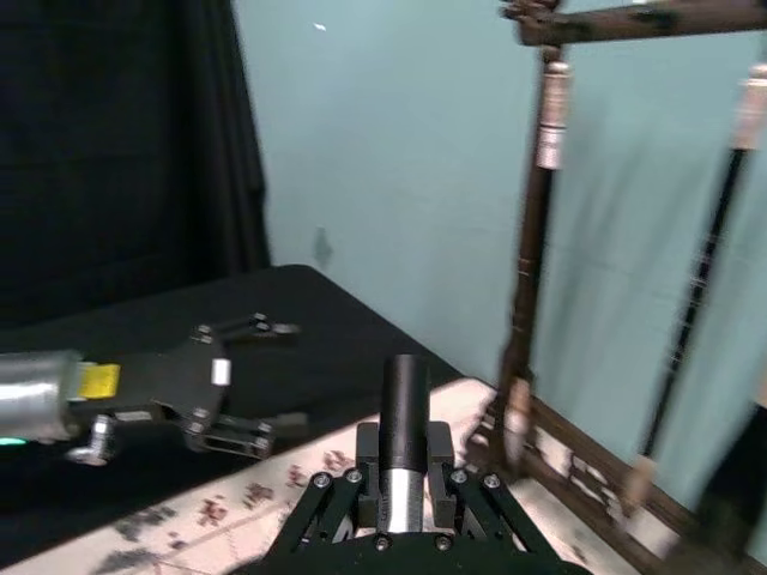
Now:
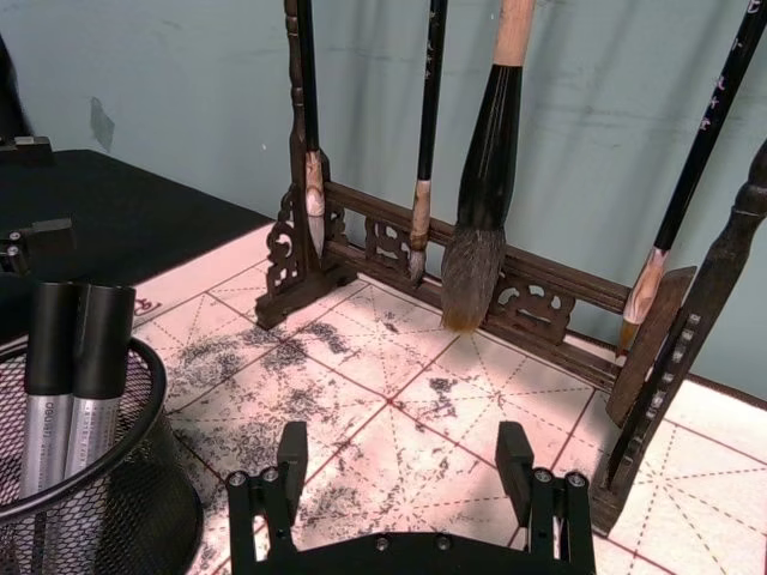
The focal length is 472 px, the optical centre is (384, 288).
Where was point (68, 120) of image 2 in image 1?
[298, 238]
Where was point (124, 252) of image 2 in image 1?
[327, 389]
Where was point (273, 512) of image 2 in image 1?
on the gripper
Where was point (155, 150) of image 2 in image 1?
[363, 281]
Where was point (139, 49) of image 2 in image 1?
[368, 202]
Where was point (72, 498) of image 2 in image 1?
out of view
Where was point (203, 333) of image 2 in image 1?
hidden
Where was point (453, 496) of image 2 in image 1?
out of view
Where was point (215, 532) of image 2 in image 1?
out of view
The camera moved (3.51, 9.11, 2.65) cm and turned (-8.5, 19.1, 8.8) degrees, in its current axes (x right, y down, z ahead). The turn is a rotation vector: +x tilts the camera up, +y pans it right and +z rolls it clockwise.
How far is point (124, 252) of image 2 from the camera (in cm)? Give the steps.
Same point in image 1: (327, 389)
Lens distortion: small
Corrected for the turn = (327, 389) rotated by (8.5, -19.1, -8.8) degrees = (171, 344)
Shift in y = 344 - 252 = 92 px
Pixels from centre = 344 - 288 = 56 px
Depth = (focal length * move down - pixels from centre * move ahead) / shift = (472 * 9.11 - 56 * 2.65) / 92 = (4299.92 - 148.4) / 92 = 4151.52 / 92 = 45.1 cm
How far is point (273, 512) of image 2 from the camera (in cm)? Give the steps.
Same point in image 1: it moves with the camera, so can't triangulate
Depth: about 13.5 cm
